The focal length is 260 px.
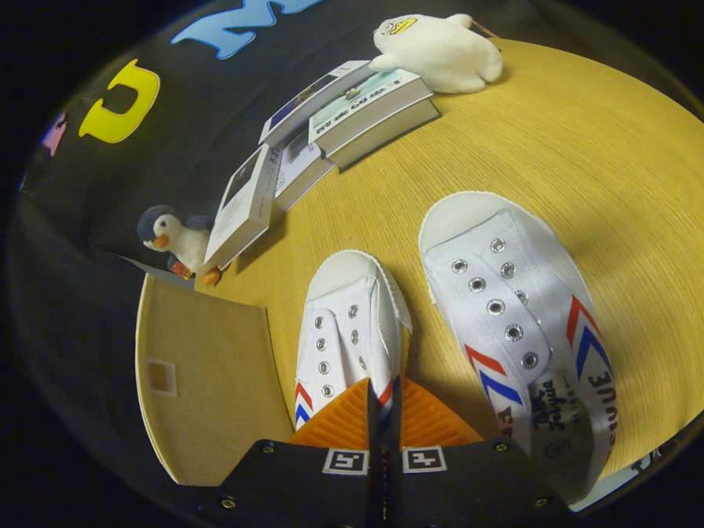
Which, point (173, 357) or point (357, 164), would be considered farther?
point (357, 164)

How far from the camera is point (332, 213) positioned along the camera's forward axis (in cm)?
32.2

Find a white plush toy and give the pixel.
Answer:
(444, 53)

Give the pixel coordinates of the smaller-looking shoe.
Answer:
(346, 317)

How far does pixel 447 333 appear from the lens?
17.6 centimetres

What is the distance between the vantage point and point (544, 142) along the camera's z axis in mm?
163

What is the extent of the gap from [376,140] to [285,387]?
0.369 meters

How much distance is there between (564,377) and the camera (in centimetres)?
8.5

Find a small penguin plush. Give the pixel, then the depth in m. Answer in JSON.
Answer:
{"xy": [176, 239], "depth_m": 0.441}

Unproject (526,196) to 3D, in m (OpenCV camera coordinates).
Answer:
(0.135, -0.065, 0.166)

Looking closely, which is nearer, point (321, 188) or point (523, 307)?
point (523, 307)

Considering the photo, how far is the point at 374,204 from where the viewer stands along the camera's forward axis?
27.7cm

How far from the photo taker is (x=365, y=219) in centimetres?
27.7

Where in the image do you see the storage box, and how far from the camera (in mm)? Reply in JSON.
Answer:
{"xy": [212, 380], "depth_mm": 212}

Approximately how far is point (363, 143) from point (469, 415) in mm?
349

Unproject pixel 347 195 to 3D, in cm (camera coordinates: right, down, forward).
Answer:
(-0.7, -9.9, 31.5)

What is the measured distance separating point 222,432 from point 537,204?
0.362m

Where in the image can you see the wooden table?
(622, 182)

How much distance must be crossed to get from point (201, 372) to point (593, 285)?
1.132ft

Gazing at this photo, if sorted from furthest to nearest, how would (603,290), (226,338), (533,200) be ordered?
(226,338), (533,200), (603,290)

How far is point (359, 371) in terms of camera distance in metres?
0.135

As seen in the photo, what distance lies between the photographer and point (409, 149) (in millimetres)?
275
